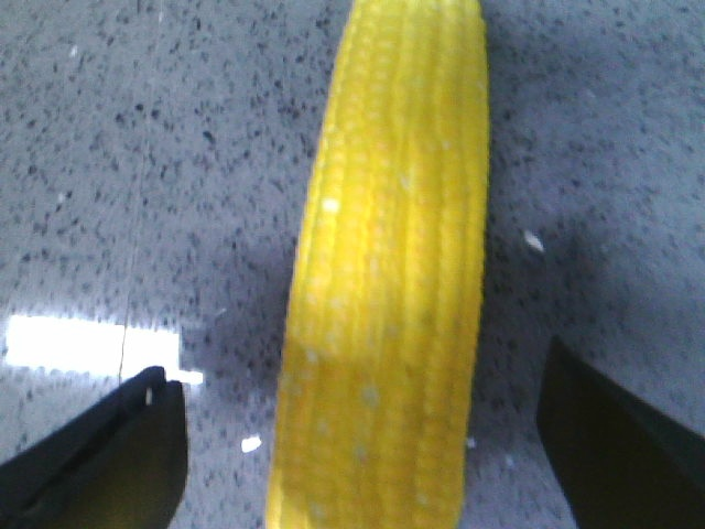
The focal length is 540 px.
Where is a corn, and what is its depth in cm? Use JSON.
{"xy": [380, 342], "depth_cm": 12.5}
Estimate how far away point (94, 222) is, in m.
0.165
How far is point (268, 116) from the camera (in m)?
0.167
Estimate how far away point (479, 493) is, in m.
0.174
